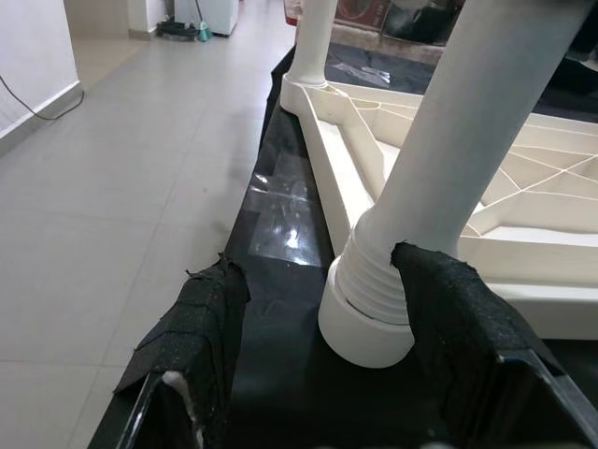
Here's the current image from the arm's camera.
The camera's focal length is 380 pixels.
the spot at (x=539, y=56) depth from viewpoint ... 10 cm
the spot at (x=413, y=302) depth from viewpoint ... 10 cm
the spot at (x=447, y=404) depth from viewpoint ... 7 cm
the spot at (x=219, y=349) depth from viewpoint ... 7 cm
the spot at (x=423, y=240) depth from viewpoint ... 14 cm
the spot at (x=74, y=319) depth from viewpoint ... 90 cm
the spot at (x=465, y=153) distance from lens ... 12 cm
